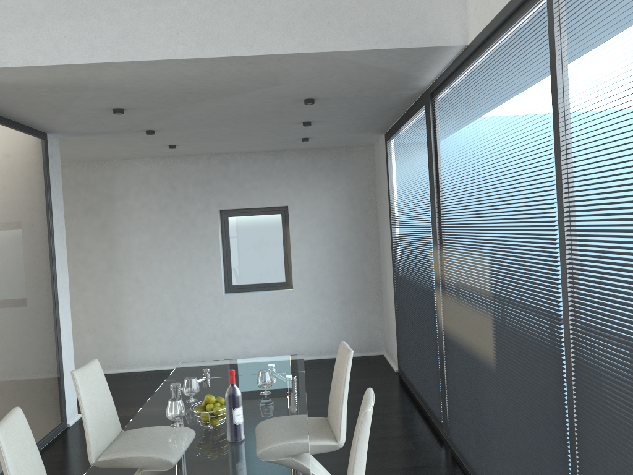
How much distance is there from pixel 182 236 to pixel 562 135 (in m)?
5.56

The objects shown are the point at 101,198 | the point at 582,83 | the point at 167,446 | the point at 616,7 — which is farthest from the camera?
the point at 101,198

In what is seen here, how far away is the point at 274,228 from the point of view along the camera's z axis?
725 centimetres

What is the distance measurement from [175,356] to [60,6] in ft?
15.9

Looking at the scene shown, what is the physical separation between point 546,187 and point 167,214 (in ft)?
17.9

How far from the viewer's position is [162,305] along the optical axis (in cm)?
700

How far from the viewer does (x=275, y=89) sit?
3.92 metres

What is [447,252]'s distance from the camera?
3888mm

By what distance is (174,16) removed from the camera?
3110mm

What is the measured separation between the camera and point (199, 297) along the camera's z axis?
7.02 meters

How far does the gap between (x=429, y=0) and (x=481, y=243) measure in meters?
1.43

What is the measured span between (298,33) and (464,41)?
96 cm

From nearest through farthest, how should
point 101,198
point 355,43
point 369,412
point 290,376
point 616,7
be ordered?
point 616,7 < point 369,412 < point 355,43 < point 290,376 < point 101,198

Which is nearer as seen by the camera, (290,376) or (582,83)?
(582,83)

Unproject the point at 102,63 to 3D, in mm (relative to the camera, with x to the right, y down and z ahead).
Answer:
(-1213, -988, 3113)

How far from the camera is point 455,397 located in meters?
3.87

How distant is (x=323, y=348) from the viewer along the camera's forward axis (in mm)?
7090

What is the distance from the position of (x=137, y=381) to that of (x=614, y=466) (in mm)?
5666

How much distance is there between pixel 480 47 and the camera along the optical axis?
10.0ft

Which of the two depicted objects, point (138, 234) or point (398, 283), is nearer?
point (398, 283)

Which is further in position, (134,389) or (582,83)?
(134,389)

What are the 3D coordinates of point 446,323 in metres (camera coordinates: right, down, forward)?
(0.96, 0.64, 4.06)

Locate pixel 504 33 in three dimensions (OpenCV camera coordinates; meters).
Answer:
(0.93, -1.01, 2.71)
